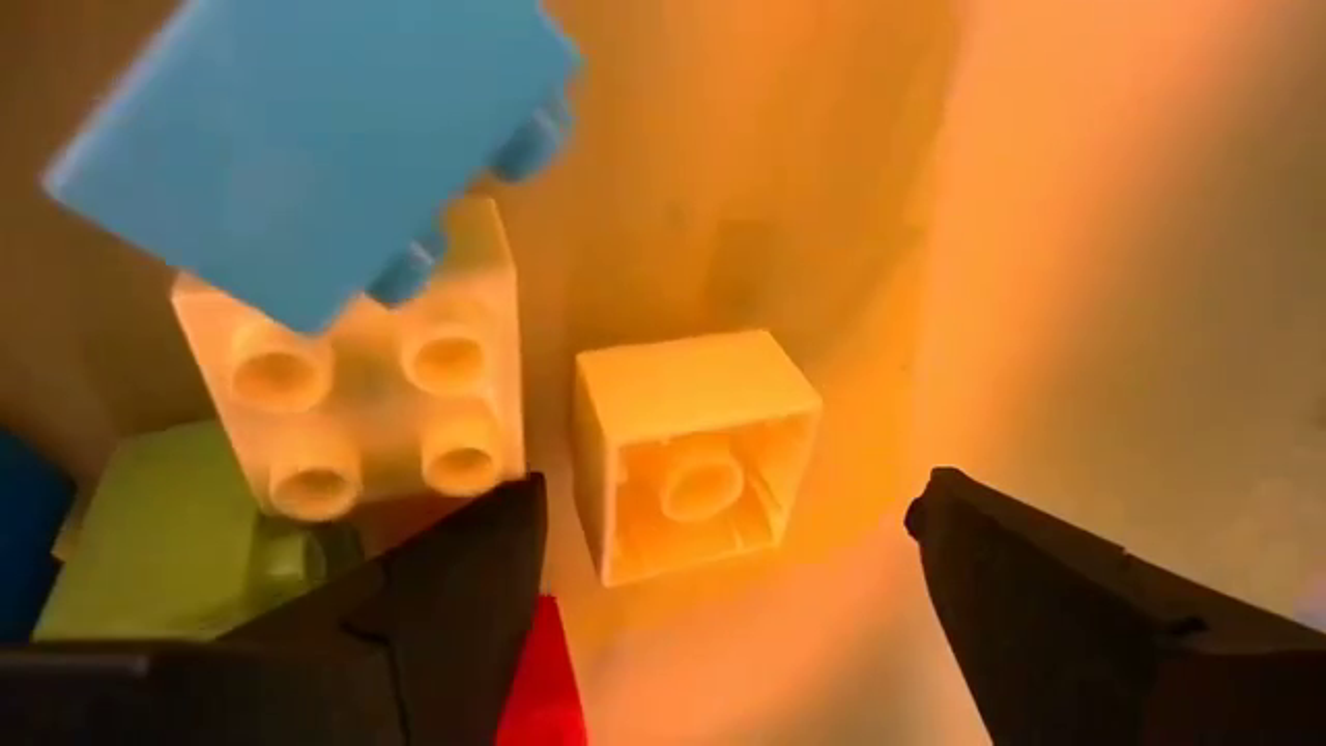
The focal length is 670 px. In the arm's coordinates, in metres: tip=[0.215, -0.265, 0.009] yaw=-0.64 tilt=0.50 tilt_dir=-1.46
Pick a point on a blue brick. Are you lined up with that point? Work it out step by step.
Blue brick: at (311, 144)
Going straight down, the gripper lands at: (730, 496)
Offset right in the image ≈ -0.041 m
Offset up in the image ≈ 0.068 m
Image right, in the arm's axes = (cos(yaw), sin(yaw)) = (cos(-0.64), sin(-0.64)) = (0.802, -0.597)
Image up, in the arm's axes = (-sin(yaw), cos(yaw)) = (0.597, 0.802)
Move = offset right × image right + offset up × image up = -0.041 × (0.802, -0.597) + 0.068 × (0.597, 0.802) = (0.008, 0.079) m
New position = tip + move = (0.215, -0.265) + (0.008, 0.079) = (0.223, -0.186) m
Distance to move = √(0.008² + 0.079²) = 0.079 m
Lined up (within 0.02 m)? 0.079 ≥ 0.02, so no
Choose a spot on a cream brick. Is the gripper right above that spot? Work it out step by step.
Cream brick: at (355, 394)
Going straight down, the gripper lands at: (730, 496)
Offset right in the image ≈ -0.047 m
Offset up in the image ≈ 0.038 m
Image right, in the arm's axes = (cos(yaw), sin(yaw)) = (cos(-0.64), sin(-0.64)) = (0.802, -0.597)
Image up, in the arm's axes = (-sin(yaw), cos(yaw)) = (0.597, 0.802)
Move = offset right × image right + offset up × image up = -0.047 × (0.802, -0.597) + 0.038 × (0.597, 0.802) = (-0.015, 0.059) m
New position = tip + move = (0.215, -0.265) + (-0.015, 0.059) = (0.200, -0.206) m
Distance to move = √((-0.015)² + 0.059²) = 0.061 m
Lined up (within 0.02 m)? 0.061 ≥ 0.02, so no
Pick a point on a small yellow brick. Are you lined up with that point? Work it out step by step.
Small yellow brick: at (695, 456)
Going straight down, the gripper lands at: (730, 496)
Offset right in the image ≈ -0.007 m
Offset up in the image ≈ 0.014 m
Image right, in the arm's axes = (cos(yaw), sin(yaw)) = (cos(-0.64), sin(-0.64)) = (0.802, -0.597)
Image up, in the arm's axes = (-sin(yaw), cos(yaw)) = (0.597, 0.802)
Move = offset right × image right + offset up × image up = -0.007 × (0.802, -0.597) + 0.014 × (0.597, 0.802) = (0.003, 0.015) m
New position = tip + move = (0.215, -0.265) + (0.003, 0.015) = (0.218, -0.250) m
Distance to move = √(0.003² + 0.015²) = 0.015 m
Lined up (within 0.02 m)? 0.015 < 0.02, so yes
